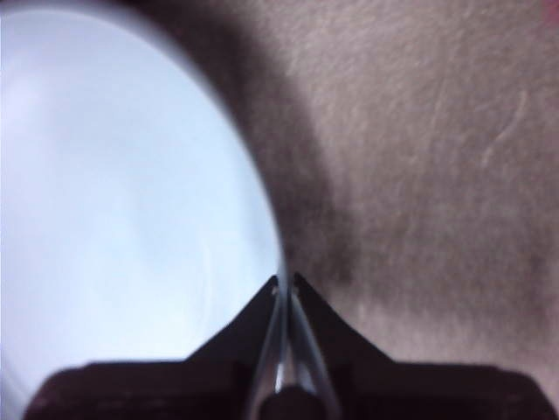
Pixel (x=63, y=303) or pixel (x=219, y=129): which one is farther away from the camera?
Answer: Pixel (x=63, y=303)
Can you tell how far pixel (x=277, y=402) is from the camera?
Answer: 2.6 inches
With pixel (x=293, y=276) as zero, what's the depth of pixel (x=157, y=258)?
Answer: 1.3 inches
From where this photo was taken, how far away is pixel (x=72, y=36)?
Answer: 6.3 inches
What's the camera depth reading for pixel (x=431, y=239)?
Answer: 5.1 inches
distance from pixel (x=277, y=402) to pixel (x=431, y=239)?
Answer: 3.3 inches
